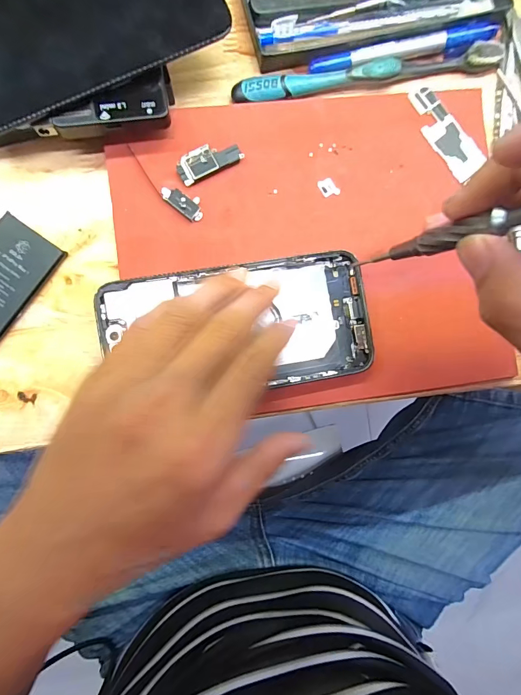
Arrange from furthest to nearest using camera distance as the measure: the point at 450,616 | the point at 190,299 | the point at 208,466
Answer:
the point at 450,616, the point at 190,299, the point at 208,466

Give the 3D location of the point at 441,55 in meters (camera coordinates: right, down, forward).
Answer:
(0.123, -0.198, 0.243)

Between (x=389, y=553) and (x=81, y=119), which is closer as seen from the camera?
(x=81, y=119)

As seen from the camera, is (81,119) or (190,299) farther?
(81,119)

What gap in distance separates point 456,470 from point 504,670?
3.039ft

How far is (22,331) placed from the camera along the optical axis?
0.715 feet

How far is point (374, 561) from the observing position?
0.375m

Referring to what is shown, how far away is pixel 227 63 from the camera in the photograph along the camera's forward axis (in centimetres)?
23.4

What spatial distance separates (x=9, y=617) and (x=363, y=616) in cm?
29.2

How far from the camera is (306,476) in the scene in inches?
20.91

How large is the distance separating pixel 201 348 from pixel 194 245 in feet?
0.324

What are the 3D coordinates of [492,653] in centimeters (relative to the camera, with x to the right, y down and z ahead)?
(59.1, 78.1, 91.3)

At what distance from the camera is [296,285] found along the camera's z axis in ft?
0.741

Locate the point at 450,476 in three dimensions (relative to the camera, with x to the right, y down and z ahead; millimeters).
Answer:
(202, 136, 380)

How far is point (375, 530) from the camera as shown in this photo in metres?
0.380

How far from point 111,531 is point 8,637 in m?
0.070

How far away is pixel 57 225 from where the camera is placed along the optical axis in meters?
0.222

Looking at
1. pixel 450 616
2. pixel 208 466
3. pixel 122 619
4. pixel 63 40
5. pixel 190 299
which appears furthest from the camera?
pixel 450 616

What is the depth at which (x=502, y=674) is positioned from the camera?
88.5cm

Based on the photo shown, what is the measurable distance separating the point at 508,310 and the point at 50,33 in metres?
0.259

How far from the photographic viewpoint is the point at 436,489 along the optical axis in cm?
38.2

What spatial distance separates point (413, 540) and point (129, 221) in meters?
0.398

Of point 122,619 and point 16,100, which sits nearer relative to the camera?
point 16,100
